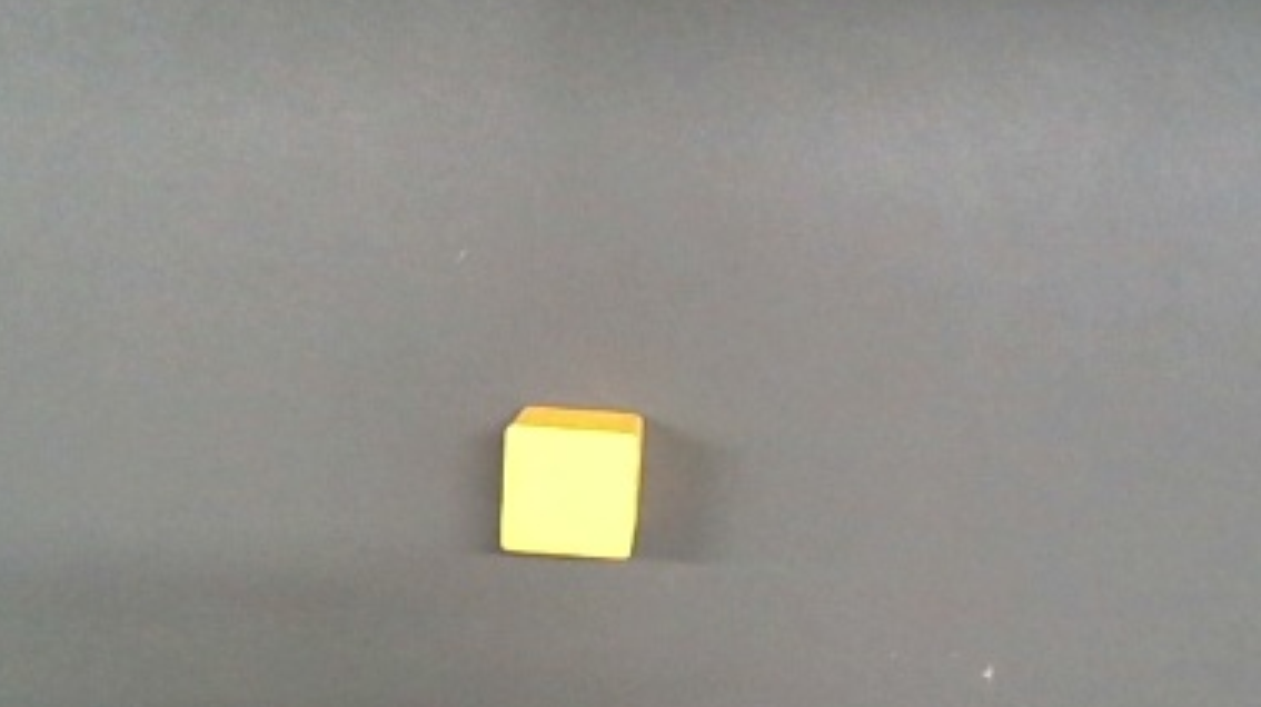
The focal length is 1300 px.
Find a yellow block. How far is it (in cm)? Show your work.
Location: (575, 465)
Opposite edges: (566, 556), (575, 413)
Span in the image = √((575 − 566)² + (556 − 413)²) = 143 px
Physical span ≈ 5.6 cm
Depth = focal length × physical span / span in the image = 1300 × 5.6 / 143 = 50.9 cm
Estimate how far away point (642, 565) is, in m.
0.558
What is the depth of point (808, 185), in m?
0.525
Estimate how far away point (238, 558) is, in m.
0.557
